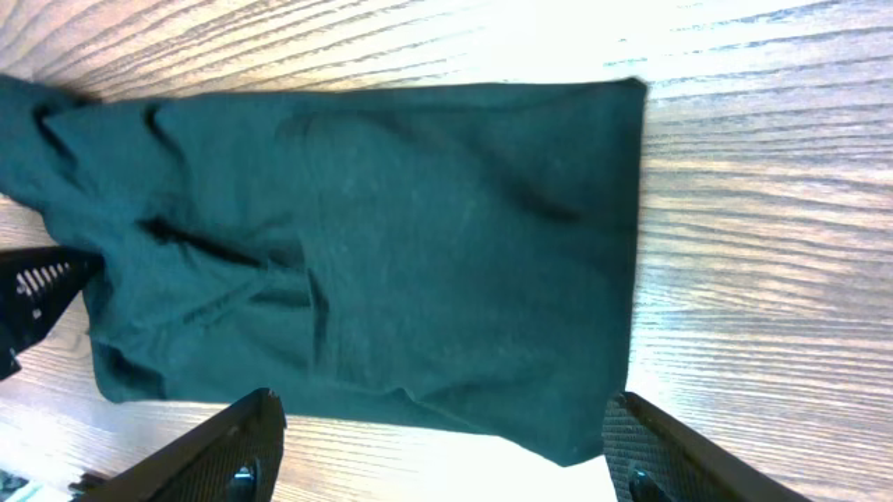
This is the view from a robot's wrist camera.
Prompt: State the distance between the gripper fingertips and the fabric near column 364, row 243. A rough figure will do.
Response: 0.17 m.

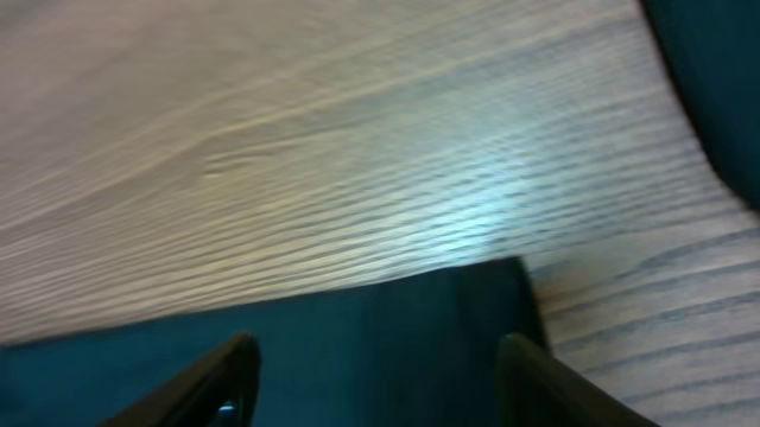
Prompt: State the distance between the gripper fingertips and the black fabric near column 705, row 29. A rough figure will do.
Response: 0.15 m.

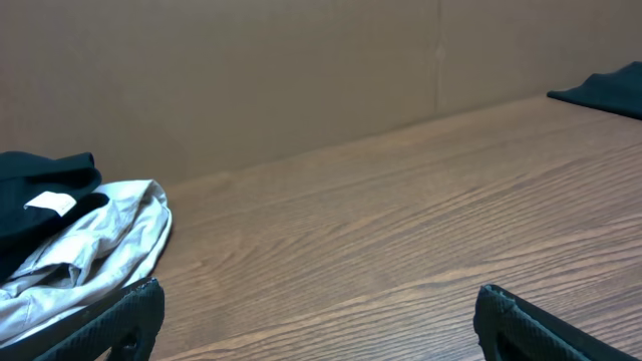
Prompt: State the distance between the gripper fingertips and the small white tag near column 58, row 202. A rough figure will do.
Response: 0.35 m.

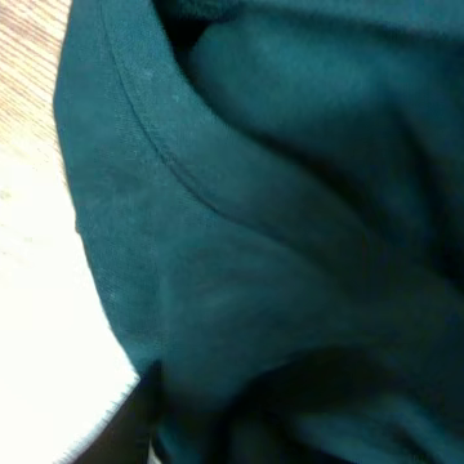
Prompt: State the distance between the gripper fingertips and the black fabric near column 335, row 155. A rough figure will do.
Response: 0.10 m.

